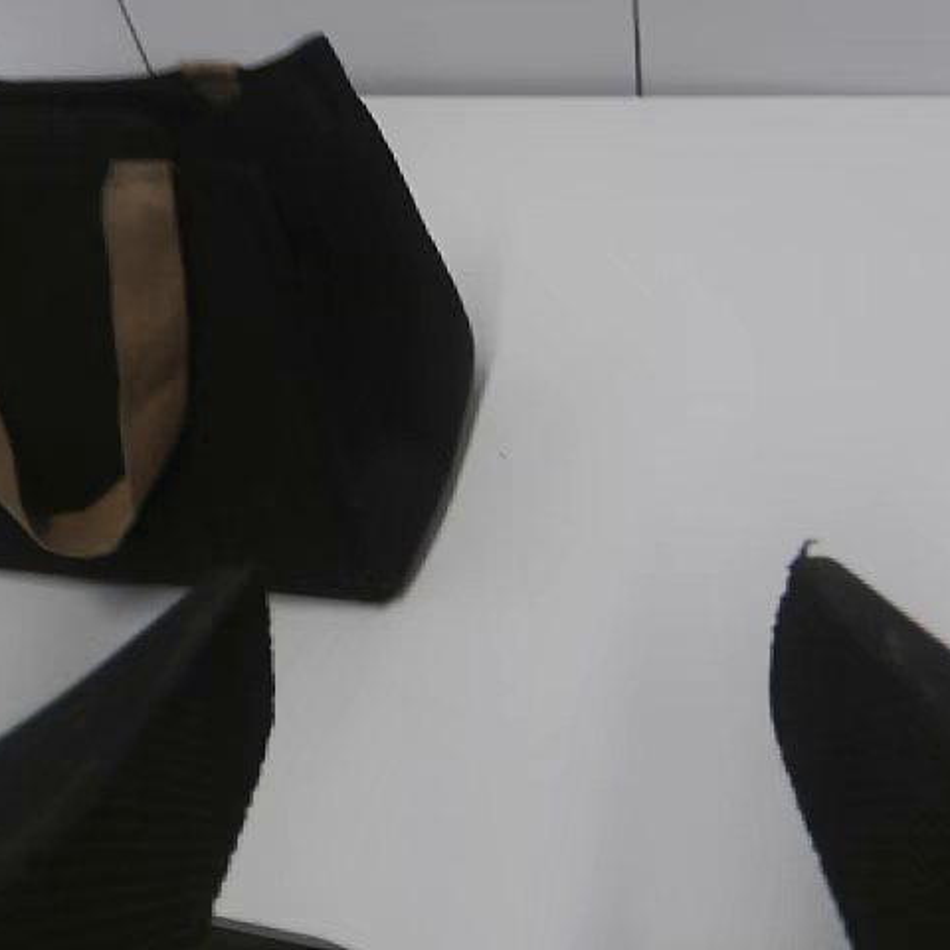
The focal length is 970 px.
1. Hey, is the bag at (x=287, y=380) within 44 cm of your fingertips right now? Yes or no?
yes
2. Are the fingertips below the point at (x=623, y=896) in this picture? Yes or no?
no
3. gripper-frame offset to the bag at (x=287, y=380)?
left by 7.7 cm / down by 4.6 cm / forward by 21.4 cm
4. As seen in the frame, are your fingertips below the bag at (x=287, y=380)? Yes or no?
yes
